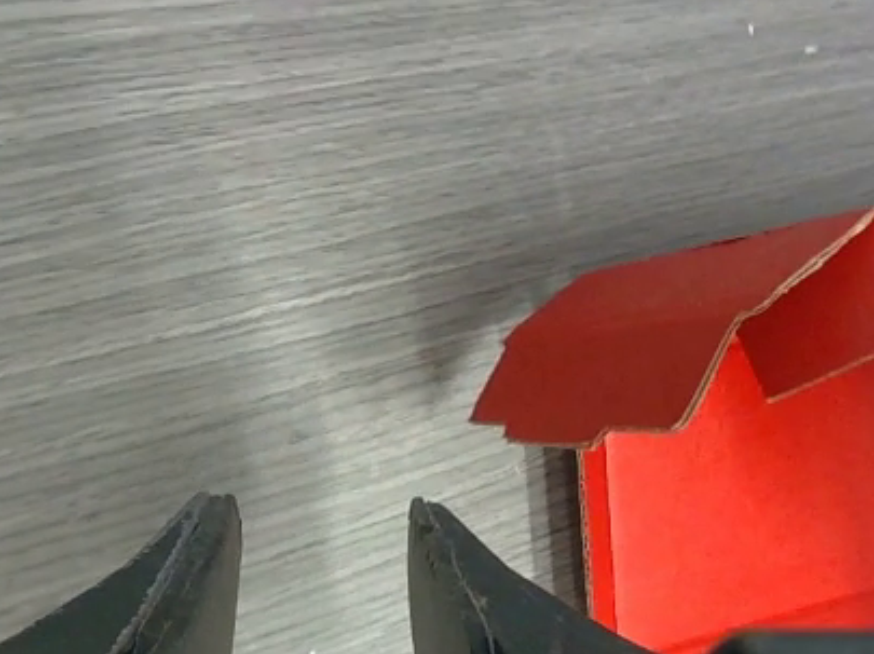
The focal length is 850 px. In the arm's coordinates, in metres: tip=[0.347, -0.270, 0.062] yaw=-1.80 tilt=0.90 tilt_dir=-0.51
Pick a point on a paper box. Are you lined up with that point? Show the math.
Paper box: pixel (806, 421)
Spot straight below the gripper: (259, 492)
Offset right in the picture: about 0.160 m
Offset up in the picture: about 0.015 m
Picture right, in the arm's axes = (cos(yaw), sin(yaw)) = (cos(-1.80), sin(-1.80)) = (-0.227, -0.974)
Picture up, in the arm's axes = (-sin(yaw), cos(yaw)) = (0.974, -0.227)
Move = offset right * picture right + offset up * picture up = 0.160 * (-0.227, -0.974) + 0.015 * (0.974, -0.227) = (-0.022, -0.159) m
Goal = tip + move = (0.347, -0.270) + (-0.022, -0.159) = (0.325, -0.429) m
Length of the move = sqrt((-0.022)^2 + (-0.159)^2) = 0.161 m
Lined up (within 0.02 m)? 0.161 >= 0.02, so no
